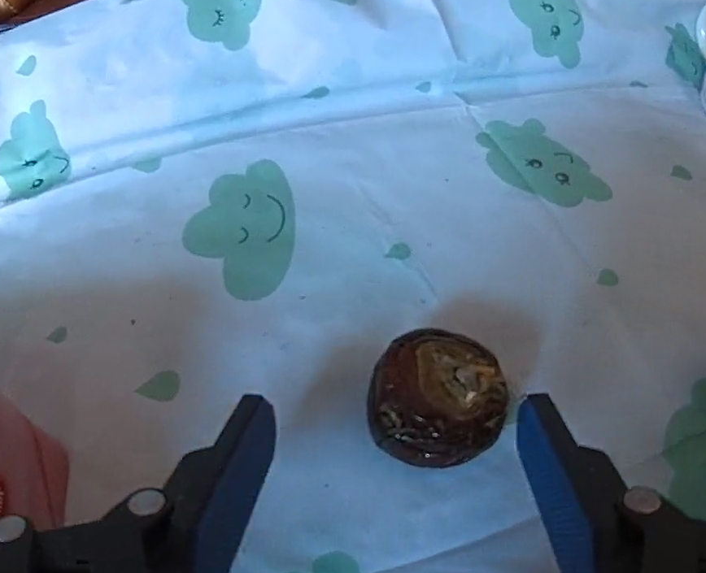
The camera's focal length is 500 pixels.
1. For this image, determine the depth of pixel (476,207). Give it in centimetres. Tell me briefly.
Along the camera's viewing axis, pixel (476,207) is 18.2 cm out.
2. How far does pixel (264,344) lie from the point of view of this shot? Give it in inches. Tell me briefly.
The range from the camera to pixel (264,344) is 5.9 in.
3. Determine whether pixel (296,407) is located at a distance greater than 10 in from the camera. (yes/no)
no
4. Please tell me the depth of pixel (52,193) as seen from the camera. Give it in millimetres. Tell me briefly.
The estimated depth of pixel (52,193) from the camera is 207 mm.
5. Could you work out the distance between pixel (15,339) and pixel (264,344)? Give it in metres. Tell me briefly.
Measured point to point, pixel (15,339) and pixel (264,344) are 0.101 m apart.
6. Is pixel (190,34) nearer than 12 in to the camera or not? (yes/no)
yes
